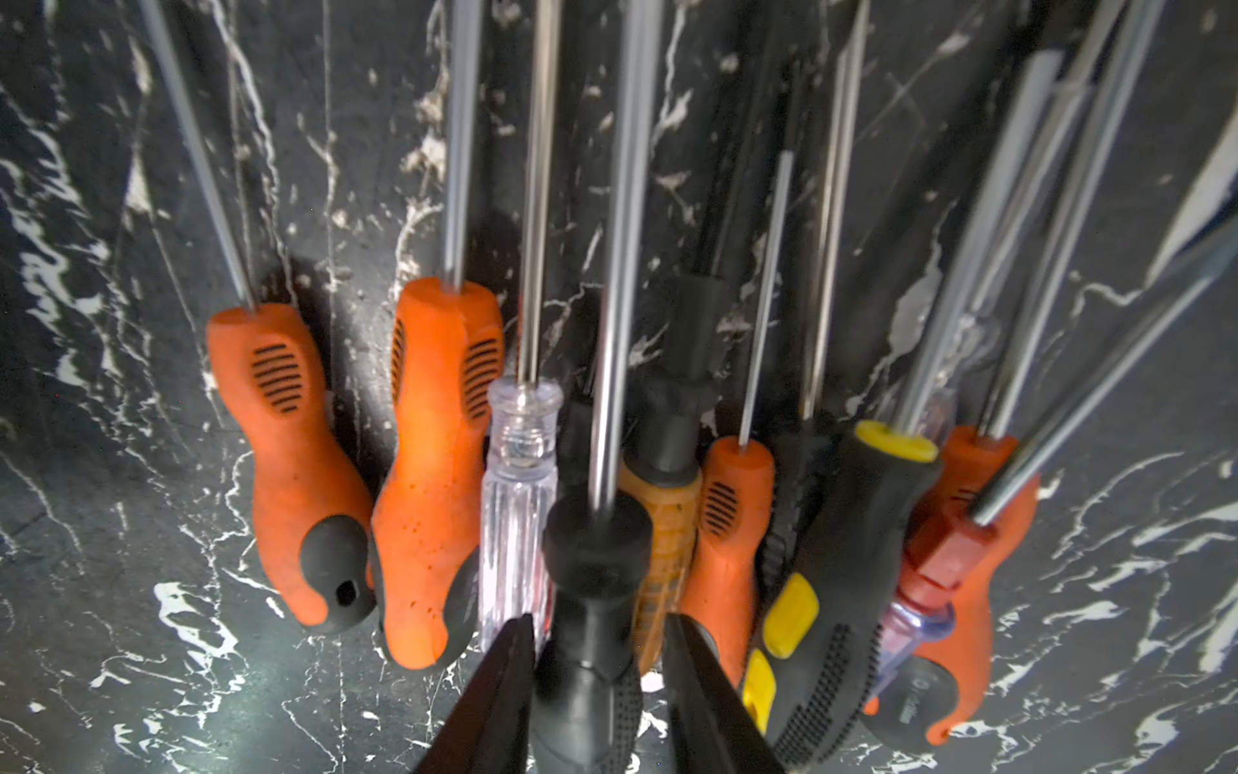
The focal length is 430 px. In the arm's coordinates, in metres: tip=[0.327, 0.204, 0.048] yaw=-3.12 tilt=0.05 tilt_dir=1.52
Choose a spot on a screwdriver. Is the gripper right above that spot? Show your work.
Screwdriver: at (449, 320)
Where the gripper would land: (606, 511)
Error right in the image: about -0.030 m
Error up in the image: about 0.063 m
Image right, in the arm's axes = (cos(yaw), sin(yaw)) = (cos(-3.12), sin(-3.12)) = (-1.000, -0.022)
Image up, in the arm's axes = (-sin(yaw), cos(yaw)) = (0.022, -1.000)
Move = error right * image right + error up * image up = -0.030 * (-1.000, -0.022) + 0.063 * (0.022, -1.000) = (0.031, -0.062) m
Target = tip + move = (0.327, 0.204) + (0.031, -0.062) = (0.358, 0.142) m
Length of the move = sqrt(0.031^2 + (-0.062)^2) = 0.069 m
Lined up (within 0.02 m)? 0.069 >= 0.02, so no
